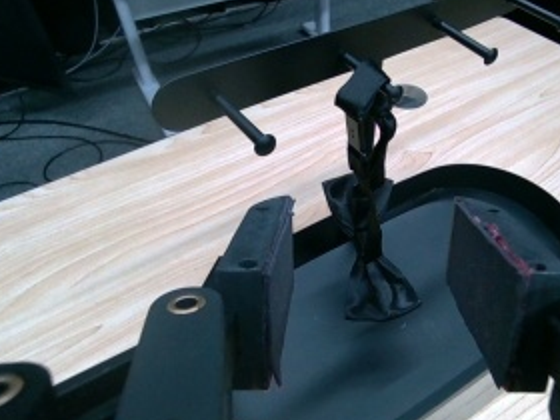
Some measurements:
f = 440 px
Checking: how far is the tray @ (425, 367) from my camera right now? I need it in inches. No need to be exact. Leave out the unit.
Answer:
11
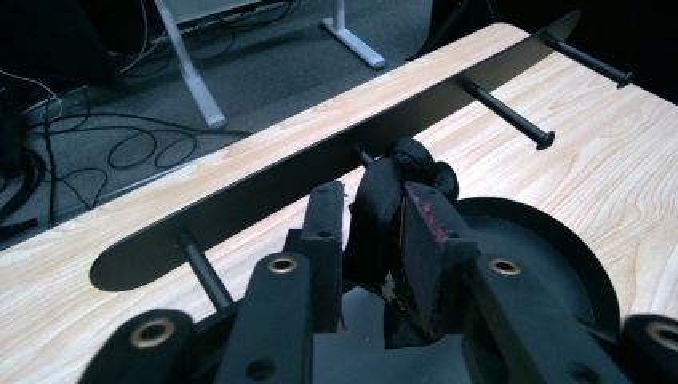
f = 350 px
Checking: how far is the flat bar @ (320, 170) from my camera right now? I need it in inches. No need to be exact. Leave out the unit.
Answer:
5
